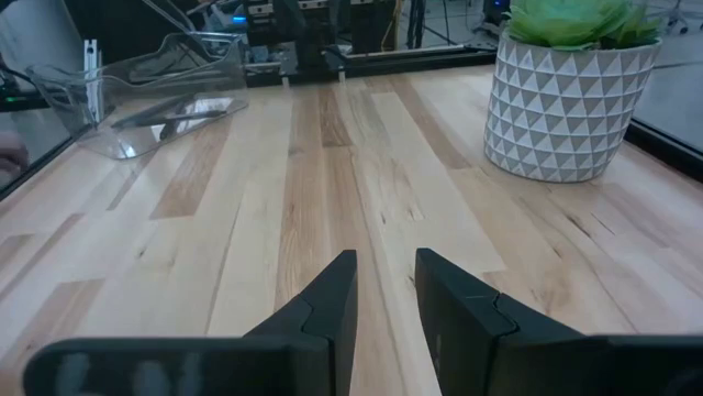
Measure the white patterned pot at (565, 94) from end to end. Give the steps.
Actual size ~ 12.2 cm
Edge pixels: (558, 181), (578, 52)
Size in pixels = sqrt((578 - 558)**2 + (181 - 52)**2) = 131 px
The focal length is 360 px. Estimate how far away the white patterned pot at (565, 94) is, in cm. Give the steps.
Depth = focal length * actual size / size in pixels = 360 * 12.2 / 131 = 33.5 cm
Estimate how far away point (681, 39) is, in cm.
369.7
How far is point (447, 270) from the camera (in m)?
0.089
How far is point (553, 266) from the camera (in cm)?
27.0
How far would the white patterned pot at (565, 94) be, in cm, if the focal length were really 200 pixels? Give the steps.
Depth = focal length * actual size / size in pixels = 200 * 12.2 / 131 = 18.6 cm
